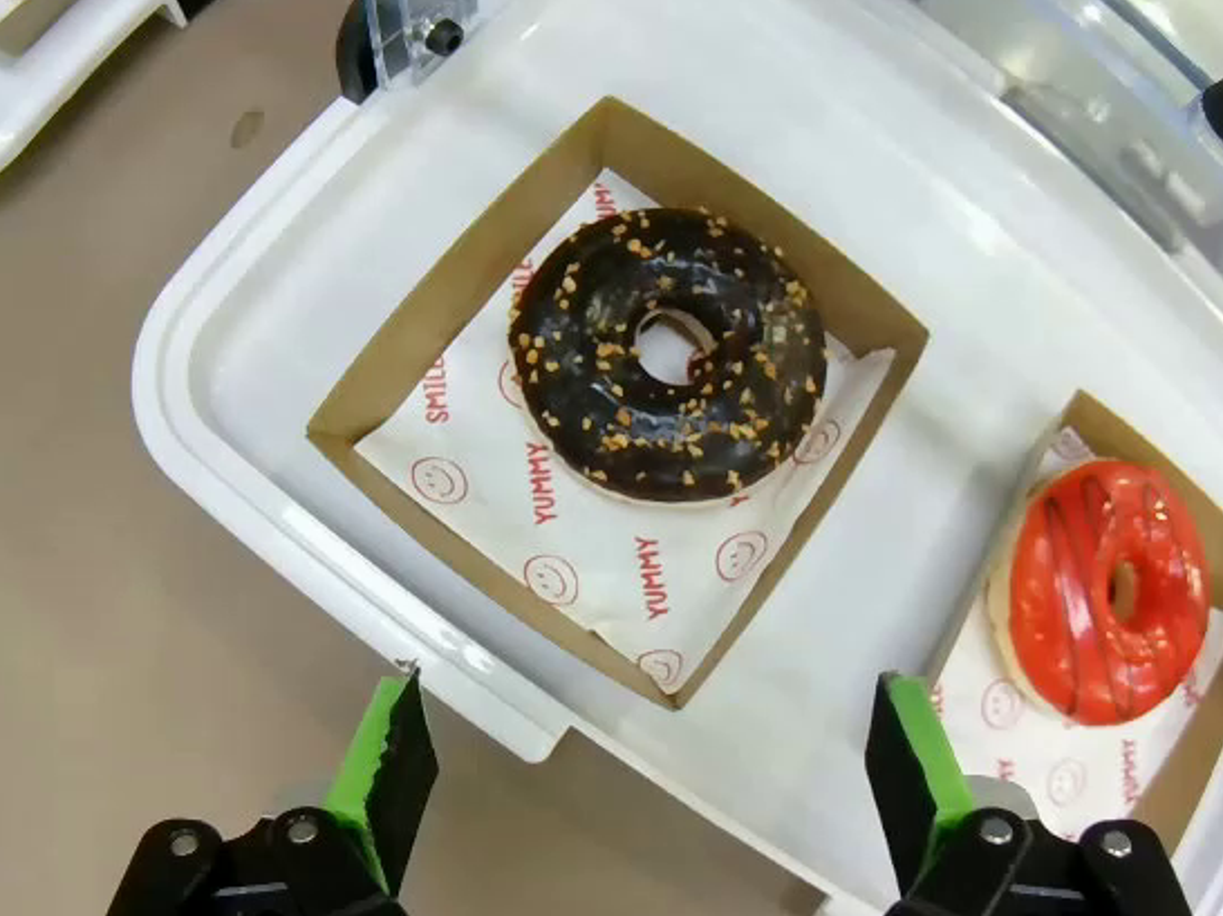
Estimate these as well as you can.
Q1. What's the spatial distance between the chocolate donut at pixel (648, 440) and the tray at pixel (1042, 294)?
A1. 18.2 centimetres

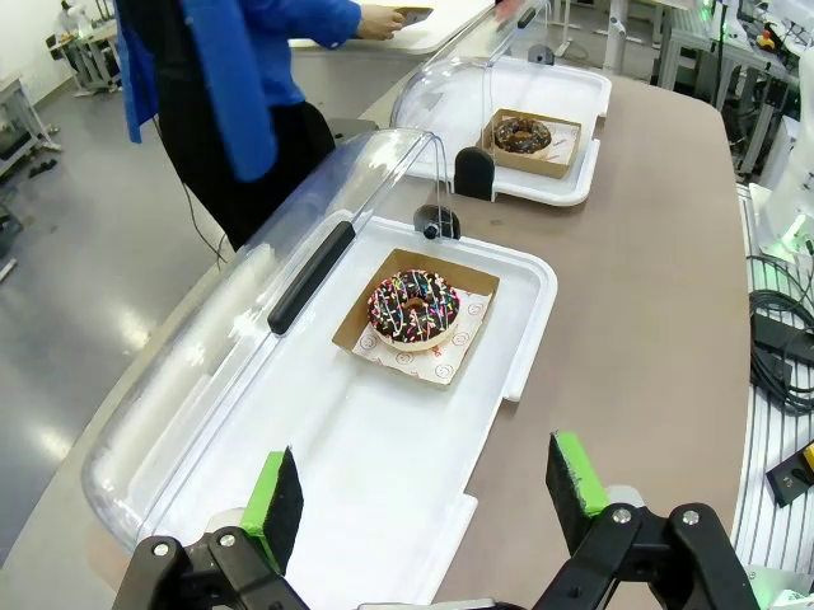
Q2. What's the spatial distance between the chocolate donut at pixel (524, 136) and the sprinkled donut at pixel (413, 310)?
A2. 36.4 centimetres

